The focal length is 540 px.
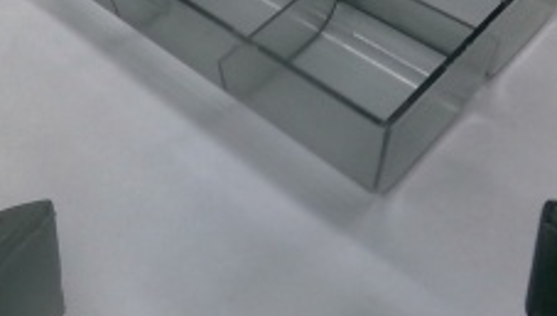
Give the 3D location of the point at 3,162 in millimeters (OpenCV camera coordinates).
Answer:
(-97, 2, 183)

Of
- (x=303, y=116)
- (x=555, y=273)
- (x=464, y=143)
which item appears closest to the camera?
(x=555, y=273)

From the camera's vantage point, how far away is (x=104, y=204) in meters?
0.17

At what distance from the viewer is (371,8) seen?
0.20 metres

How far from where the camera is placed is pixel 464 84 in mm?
163

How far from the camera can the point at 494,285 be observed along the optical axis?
5.89 inches

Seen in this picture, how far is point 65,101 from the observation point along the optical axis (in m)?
0.20

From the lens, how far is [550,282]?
8.8 centimetres

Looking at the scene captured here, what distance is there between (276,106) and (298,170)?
2.4 centimetres

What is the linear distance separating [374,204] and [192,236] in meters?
0.06

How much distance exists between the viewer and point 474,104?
0.18 metres

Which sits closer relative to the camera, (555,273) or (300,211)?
(555,273)

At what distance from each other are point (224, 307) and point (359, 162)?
56 millimetres

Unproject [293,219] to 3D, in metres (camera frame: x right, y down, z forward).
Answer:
(0.004, 0.019, 0.164)

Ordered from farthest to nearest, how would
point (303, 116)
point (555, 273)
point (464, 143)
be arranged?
1. point (464, 143)
2. point (303, 116)
3. point (555, 273)

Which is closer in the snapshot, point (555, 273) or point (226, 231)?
point (555, 273)

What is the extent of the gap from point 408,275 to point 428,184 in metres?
0.03

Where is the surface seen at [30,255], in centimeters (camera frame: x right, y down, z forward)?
(-3.9, 1.5, 8.0)

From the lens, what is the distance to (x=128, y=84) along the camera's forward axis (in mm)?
200

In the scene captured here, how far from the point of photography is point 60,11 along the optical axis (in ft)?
0.74

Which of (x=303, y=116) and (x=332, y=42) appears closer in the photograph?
(x=303, y=116)

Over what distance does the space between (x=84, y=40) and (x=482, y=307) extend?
0.572ft

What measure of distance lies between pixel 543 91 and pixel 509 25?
3.7 cm
